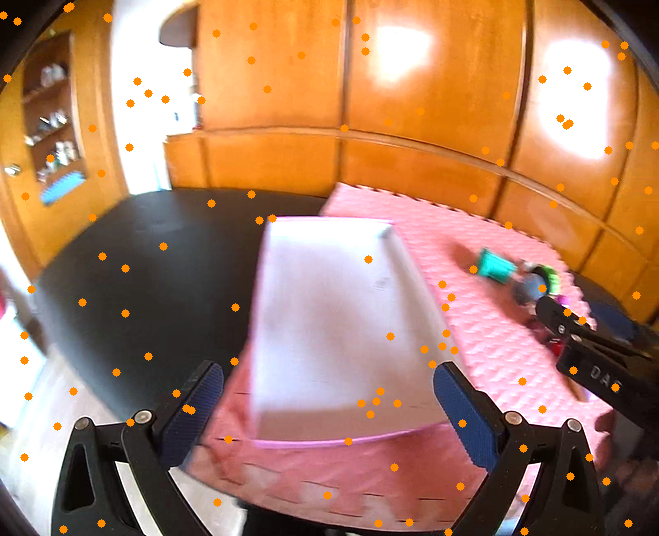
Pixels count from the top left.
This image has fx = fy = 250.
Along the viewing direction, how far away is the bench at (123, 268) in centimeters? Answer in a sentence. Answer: It's roughly 36.0 centimetres from the lens.
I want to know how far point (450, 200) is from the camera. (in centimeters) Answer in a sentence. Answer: It's 50.7 centimetres away.
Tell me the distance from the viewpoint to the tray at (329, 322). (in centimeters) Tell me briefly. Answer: Looks like 25.8 centimetres.
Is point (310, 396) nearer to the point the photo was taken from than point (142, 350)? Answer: Yep.
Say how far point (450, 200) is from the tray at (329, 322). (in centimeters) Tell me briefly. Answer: About 44.2 centimetres, straight-line.
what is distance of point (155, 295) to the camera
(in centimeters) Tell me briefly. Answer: Around 31.2 centimetres.
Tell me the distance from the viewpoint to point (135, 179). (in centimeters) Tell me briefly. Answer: Approximately 129.3 centimetres.
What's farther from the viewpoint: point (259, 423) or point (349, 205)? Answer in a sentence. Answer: Point (349, 205) is the farther one.
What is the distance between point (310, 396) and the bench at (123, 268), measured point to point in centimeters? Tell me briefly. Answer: Best guess: 42.1 centimetres.
